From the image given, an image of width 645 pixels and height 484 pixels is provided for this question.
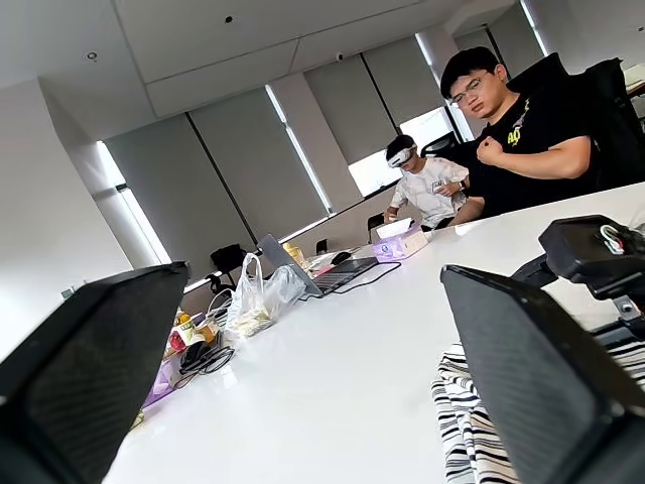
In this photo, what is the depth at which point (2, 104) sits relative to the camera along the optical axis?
77.14 inches

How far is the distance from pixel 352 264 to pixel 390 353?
2.290ft

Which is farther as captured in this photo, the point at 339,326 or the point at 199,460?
the point at 339,326

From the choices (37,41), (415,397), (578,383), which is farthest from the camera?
(37,41)

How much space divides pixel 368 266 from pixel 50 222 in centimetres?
227.2

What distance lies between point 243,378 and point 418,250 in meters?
0.563

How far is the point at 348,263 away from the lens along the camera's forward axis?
117.8cm

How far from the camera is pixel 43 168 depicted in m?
2.039

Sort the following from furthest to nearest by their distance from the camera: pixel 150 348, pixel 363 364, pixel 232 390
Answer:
1. pixel 232 390
2. pixel 363 364
3. pixel 150 348

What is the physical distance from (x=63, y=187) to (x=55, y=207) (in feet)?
0.483

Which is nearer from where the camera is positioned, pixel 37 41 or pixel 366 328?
pixel 366 328

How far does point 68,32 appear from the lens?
1.896 metres

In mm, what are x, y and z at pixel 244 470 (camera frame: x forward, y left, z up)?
(339, 87, -236)

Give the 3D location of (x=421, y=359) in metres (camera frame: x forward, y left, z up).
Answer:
(0.367, -0.119, -0.122)

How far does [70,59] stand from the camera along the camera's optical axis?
209.5 centimetres

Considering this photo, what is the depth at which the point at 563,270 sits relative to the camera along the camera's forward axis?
0.796 feet

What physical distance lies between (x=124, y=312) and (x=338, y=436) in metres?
0.308

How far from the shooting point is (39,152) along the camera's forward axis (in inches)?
80.01

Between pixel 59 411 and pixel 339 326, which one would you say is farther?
pixel 339 326

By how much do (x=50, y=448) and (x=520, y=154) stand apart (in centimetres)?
129.5

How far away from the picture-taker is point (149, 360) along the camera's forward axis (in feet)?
0.240

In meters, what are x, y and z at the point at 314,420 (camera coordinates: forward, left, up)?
(0.360, 0.009, -0.192)

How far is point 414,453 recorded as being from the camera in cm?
25.0
